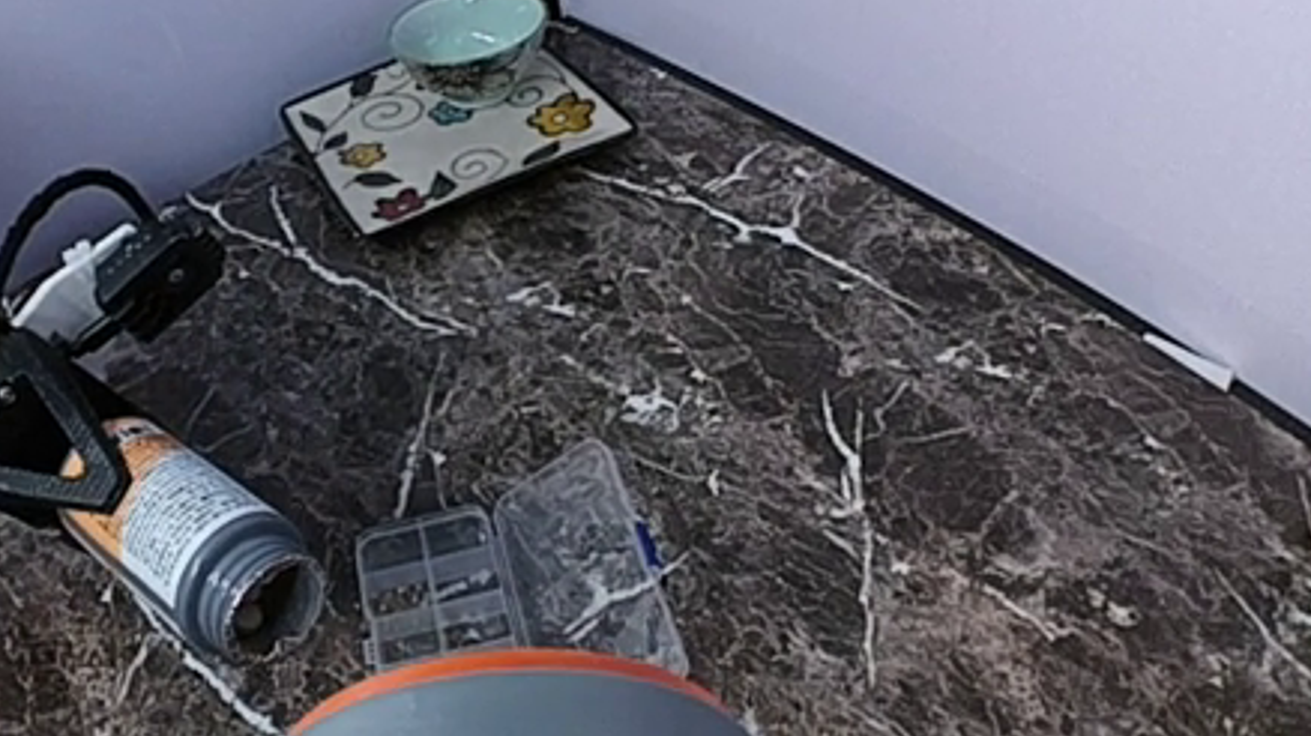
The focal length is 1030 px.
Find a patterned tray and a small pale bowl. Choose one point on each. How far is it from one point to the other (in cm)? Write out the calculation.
Patterned tray: pixel (399, 151), depth ≈ 72.6 cm
Small pale bowl: pixel (465, 43), depth ≈ 76.0 cm
Offset across the image ≈ 10.1 cm
Depth offset = 76.0 - 72.6 = 3.4 cm
Distance = √(offset across the image² + depth offset²) = √(10.1² + 3.4²) = 10.7 cm
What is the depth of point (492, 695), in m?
0.08
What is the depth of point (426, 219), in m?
0.68
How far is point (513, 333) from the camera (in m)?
0.59
